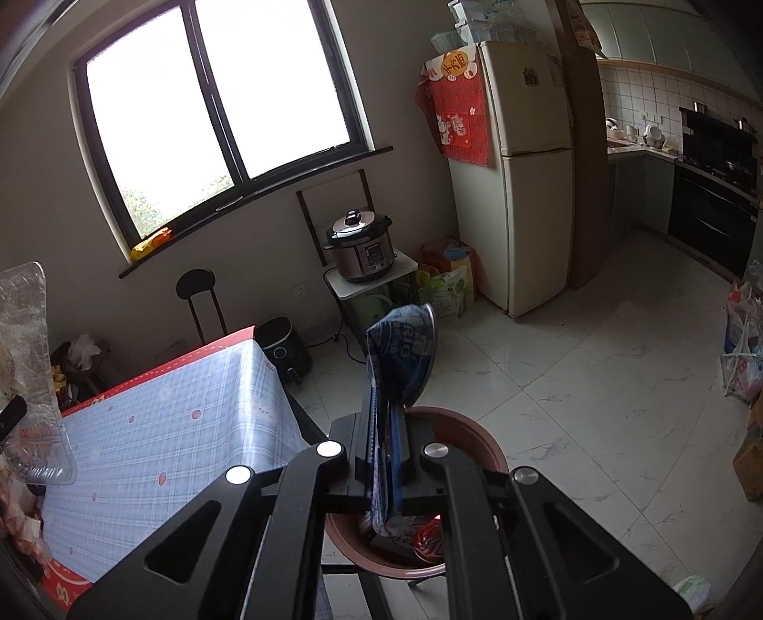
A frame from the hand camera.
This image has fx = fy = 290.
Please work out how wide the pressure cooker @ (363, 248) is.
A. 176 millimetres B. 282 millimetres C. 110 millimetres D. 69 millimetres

B

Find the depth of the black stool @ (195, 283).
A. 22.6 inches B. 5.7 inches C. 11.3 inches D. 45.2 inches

D

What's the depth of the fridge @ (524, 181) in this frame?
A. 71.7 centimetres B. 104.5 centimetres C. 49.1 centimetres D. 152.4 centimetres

B

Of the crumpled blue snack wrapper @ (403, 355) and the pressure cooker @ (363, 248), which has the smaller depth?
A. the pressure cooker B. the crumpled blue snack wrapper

B

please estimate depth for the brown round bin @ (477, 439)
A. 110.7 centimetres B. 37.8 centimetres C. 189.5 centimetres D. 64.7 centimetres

B

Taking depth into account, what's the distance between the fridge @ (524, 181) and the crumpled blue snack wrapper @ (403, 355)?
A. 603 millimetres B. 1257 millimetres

B

